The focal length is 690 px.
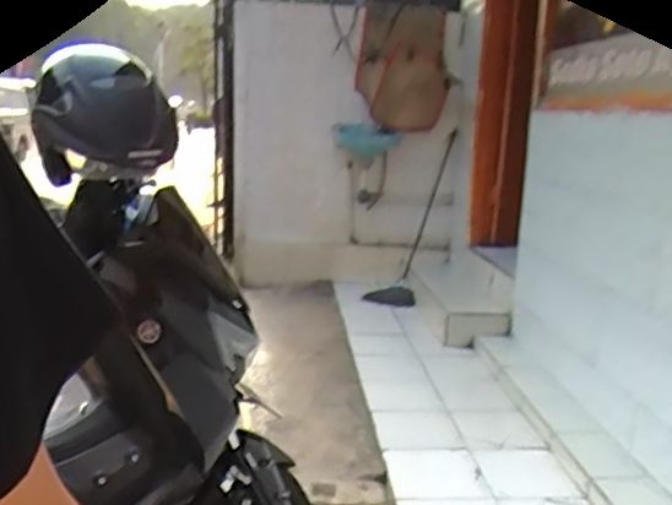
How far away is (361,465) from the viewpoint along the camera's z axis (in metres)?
2.229

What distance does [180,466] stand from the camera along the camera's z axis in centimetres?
146.5

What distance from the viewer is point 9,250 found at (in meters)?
0.313

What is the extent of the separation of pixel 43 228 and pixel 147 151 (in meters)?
0.943

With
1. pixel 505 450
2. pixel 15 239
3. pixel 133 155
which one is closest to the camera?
pixel 15 239

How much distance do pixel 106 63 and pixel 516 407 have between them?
6.358 feet

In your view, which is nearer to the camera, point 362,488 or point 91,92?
point 91,92

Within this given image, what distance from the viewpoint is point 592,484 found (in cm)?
205.2

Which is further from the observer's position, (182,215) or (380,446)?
(380,446)

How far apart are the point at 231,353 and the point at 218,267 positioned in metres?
0.232

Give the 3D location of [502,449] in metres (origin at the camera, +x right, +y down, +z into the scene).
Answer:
(0.572, 0.678, 2.379)

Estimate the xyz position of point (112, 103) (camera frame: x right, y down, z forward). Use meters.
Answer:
(-0.411, -0.274, 1.268)

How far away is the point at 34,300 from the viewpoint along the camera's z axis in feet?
1.082

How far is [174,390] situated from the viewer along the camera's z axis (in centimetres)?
145.1

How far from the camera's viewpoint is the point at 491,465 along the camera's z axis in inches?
93.53

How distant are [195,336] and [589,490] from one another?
1.274 meters

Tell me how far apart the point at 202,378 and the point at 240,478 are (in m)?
0.310

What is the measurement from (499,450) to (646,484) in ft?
1.778

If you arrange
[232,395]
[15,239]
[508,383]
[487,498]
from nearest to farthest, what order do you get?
1. [15,239]
2. [232,395]
3. [487,498]
4. [508,383]

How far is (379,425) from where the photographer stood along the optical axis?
2563 mm

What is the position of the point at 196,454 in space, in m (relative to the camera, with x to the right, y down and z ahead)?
(-0.292, 0.423, 1.448)

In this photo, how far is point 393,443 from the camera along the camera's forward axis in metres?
2.405

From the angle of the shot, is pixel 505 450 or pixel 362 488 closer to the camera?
pixel 362 488
